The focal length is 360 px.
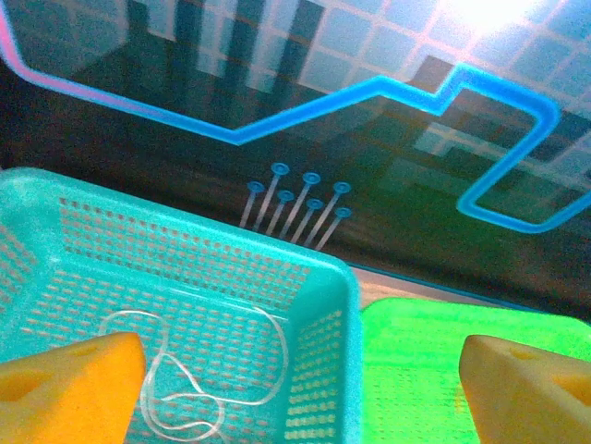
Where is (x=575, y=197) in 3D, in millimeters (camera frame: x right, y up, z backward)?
(306, 26, -388)

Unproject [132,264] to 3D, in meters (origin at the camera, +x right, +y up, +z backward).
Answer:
(-0.177, -0.046, -0.389)

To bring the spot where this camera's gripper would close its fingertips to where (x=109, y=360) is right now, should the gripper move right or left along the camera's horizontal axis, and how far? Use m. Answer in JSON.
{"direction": "left", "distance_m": 0.043}

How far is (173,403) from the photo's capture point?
0.343 m

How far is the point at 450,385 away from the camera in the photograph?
44.5cm

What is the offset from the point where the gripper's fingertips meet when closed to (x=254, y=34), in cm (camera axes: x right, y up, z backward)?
(-3.4, 18.1, -18.8)

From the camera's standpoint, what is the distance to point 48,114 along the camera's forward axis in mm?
362

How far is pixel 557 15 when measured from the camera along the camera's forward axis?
25.2cm

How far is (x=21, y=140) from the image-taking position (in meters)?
0.394

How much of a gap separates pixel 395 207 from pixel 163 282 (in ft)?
0.921

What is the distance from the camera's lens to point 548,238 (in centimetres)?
44.6

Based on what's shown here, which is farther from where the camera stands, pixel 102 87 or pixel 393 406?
pixel 393 406

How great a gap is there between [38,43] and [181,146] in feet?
0.473

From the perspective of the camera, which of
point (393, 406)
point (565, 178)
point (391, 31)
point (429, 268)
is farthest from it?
point (429, 268)

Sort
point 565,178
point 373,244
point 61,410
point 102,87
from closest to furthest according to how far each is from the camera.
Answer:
point 61,410 → point 102,87 → point 565,178 → point 373,244

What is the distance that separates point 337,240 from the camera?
491mm

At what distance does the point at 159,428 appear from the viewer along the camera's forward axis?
1.073 ft

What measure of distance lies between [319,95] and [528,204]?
0.273 meters

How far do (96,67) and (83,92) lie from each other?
3.6 cm

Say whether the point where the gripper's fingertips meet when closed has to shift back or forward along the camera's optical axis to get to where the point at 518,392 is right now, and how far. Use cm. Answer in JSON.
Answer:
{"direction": "back", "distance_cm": 2.3}

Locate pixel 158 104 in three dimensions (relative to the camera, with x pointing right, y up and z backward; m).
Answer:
(-0.131, 0.112, -0.341)

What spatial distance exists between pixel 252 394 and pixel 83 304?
197mm

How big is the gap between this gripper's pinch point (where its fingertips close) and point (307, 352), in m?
0.303

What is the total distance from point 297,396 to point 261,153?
0.821ft

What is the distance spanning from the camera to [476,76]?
29.2cm

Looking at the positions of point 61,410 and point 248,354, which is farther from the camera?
point 248,354

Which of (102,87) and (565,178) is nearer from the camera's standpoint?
(102,87)
